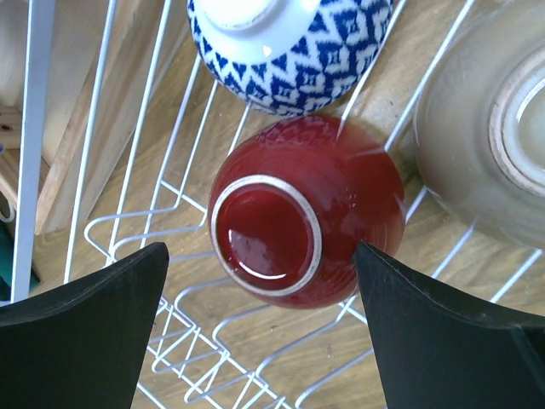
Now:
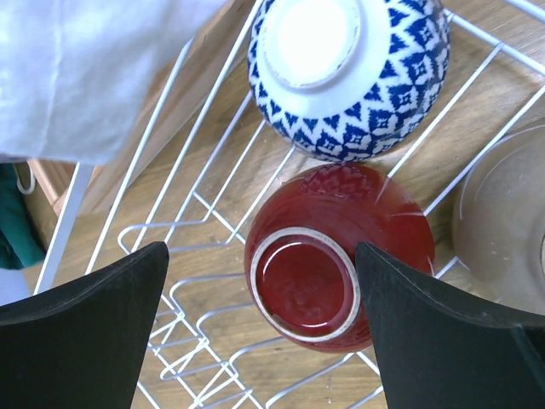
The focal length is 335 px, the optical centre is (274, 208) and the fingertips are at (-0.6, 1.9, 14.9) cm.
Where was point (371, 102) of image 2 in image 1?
[317, 34]
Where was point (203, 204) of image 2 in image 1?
[172, 190]
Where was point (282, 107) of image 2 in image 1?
[228, 58]
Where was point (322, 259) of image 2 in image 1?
[281, 205]
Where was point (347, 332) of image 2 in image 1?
[316, 277]
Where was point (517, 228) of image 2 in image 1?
[468, 133]
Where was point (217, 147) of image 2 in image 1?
[174, 131]
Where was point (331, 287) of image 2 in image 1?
[293, 232]
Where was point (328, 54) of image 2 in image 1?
out of view
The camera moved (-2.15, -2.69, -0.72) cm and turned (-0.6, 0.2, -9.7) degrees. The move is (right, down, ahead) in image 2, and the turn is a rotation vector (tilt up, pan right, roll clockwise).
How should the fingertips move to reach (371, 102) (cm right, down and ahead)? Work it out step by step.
Match in image 1: (317, 34)
Lens distortion: small
Without the rotation = (317, 34) rotated by (0.6, -0.2, 9.7) degrees = (345, 39)
Parallax in y = 39 − 102 = -63 px
Pixels from centre = 39 − 208 = -169 px
Depth = (focal length × move down − pixels from centre × move ahead) / parallax = (335 × (-2.69) − (-169) × (-0.72)) / (-63) = (-901.15 − 121.68) / (-63) = -1022.83 / (-63) = 16.2 cm
Right of the camera = (x − centre x) × depth / focal length = (371 − 274) × 16.2 / 335 = 4.7 cm
Down from the camera = (y − centre y) × depth / focal length = (102 − 208) × 16.2 / 335 = -5.1 cm
Offset = (right, down, depth) − fingertips = (4.7, -5.1, 16.2) − (-0.6, 1.9, 14.9) = (5.3, -7.0, 1.3) cm
Between the fingers? no
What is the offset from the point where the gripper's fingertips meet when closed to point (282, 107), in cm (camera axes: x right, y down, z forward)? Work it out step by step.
Match in image 1: (228, 58)
Lens distortion: small
Without the rotation = (228, 58) rotated by (0.6, -0.2, 9.7) degrees = (253, 48)
Parallax in y = 48 − 107 = -59 px
Pixels from centre = 48 − 208 = -160 px
Depth = (focal length × move down − pixels from centre × move ahead) / parallax = (335 × (-2.69) − (-160) × (-0.72)) / (-59) = (-901.15 − 115.2) / (-59) = -1016.35 / (-59) = 17.2 cm
Right of the camera = (x − centre x) × depth / focal length = (282 − 274) × 17.2 / 335 = 0.4 cm
Down from the camera = (y − centre y) × depth / focal length = (107 − 208) × 17.2 / 335 = -5.2 cm
Offset = (right, down, depth) − fingertips = (0.4, -5.2, 17.2) − (-0.6, 1.9, 14.9) = (1.0, -7.1, 2.3) cm
Between the fingers? no
